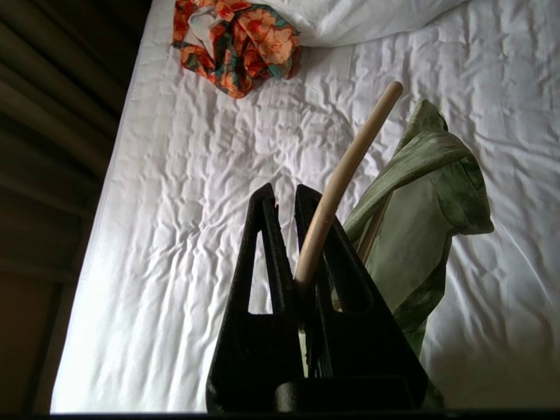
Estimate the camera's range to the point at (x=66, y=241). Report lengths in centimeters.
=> 182 centimeters
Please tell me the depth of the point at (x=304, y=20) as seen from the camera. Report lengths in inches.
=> 36 inches
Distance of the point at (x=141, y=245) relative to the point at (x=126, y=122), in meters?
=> 0.40 meters
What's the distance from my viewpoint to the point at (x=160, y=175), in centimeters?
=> 100 centimeters
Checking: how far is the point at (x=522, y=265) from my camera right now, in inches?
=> 27 inches
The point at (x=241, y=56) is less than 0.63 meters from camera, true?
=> No
